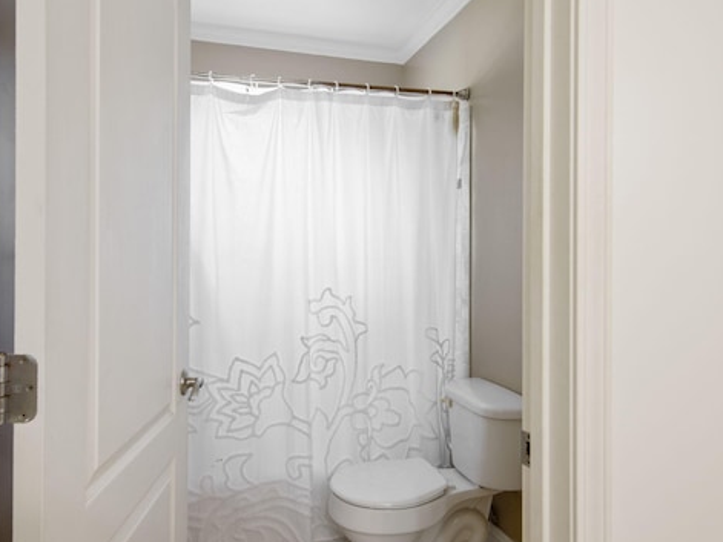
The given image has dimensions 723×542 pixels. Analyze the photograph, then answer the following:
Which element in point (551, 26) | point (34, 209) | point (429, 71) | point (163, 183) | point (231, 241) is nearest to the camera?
point (34, 209)

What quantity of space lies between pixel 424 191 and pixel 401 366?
84 cm

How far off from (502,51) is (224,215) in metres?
1.39

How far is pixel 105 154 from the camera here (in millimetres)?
790

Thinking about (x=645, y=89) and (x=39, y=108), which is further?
(x=645, y=89)

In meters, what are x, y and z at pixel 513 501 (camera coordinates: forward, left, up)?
(1.96, -0.62, -0.93)

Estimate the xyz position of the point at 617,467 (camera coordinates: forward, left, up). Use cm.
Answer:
(79, -42, -32)

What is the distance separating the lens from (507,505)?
2.00m

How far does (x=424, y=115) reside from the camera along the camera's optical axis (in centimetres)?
230

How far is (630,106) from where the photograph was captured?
0.80 m

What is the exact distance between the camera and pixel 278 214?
2.18m

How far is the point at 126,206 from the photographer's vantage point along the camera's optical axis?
0.88 meters

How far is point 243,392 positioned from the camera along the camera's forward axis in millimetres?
2150

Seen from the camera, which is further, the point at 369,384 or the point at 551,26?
the point at 369,384

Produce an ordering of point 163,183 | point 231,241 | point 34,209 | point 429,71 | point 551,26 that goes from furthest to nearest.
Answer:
point 429,71
point 231,241
point 163,183
point 551,26
point 34,209

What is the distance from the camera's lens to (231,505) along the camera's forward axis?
2139 mm

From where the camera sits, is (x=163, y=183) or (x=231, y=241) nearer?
(x=163, y=183)

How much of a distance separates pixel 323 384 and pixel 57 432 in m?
1.61

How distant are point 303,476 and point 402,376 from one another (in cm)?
63

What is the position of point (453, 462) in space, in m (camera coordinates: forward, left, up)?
(2.05, -0.39, -0.81)

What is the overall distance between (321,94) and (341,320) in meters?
1.04

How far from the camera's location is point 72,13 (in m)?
0.68

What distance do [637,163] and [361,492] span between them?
1.45 meters
